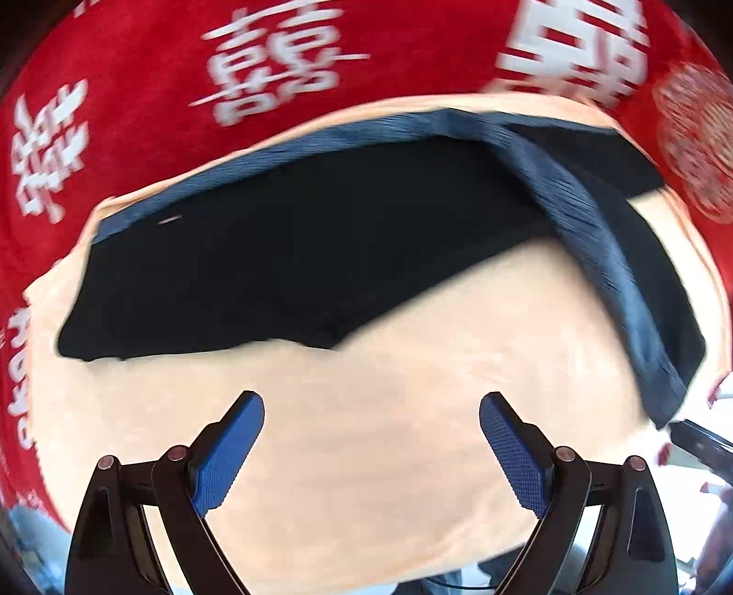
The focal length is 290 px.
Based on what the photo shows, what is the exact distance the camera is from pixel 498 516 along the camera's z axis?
0.147m

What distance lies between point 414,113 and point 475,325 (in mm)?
207

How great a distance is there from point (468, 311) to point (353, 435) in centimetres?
12.3

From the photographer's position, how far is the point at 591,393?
0.175 m

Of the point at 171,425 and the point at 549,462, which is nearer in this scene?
the point at 549,462

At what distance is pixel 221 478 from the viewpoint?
68 millimetres

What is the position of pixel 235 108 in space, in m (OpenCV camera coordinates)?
(-0.145, -0.213, 0.246)

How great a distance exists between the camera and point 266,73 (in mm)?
220

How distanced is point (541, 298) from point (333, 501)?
0.225 m

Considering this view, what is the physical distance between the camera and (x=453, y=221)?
218 mm

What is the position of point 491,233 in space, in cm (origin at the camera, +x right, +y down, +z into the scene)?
(10.1, -5.2, 21.4)

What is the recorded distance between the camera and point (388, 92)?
0.279 metres

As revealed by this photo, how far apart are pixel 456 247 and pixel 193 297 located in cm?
22.1

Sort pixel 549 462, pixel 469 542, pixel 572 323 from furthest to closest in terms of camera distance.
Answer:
pixel 572 323 > pixel 469 542 > pixel 549 462

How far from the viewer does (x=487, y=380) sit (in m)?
0.190

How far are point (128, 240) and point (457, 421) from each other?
0.379 m

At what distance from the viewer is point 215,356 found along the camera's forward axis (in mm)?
210

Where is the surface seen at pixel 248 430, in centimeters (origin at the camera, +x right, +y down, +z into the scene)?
(-4.5, 5.0, 9.4)

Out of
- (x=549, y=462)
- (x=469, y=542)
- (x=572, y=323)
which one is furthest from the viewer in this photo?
(x=572, y=323)

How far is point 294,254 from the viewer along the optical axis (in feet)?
0.709

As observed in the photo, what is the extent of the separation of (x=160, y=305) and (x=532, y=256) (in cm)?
33.0

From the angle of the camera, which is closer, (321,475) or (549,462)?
(549,462)

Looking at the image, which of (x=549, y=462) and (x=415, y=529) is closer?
(x=549, y=462)
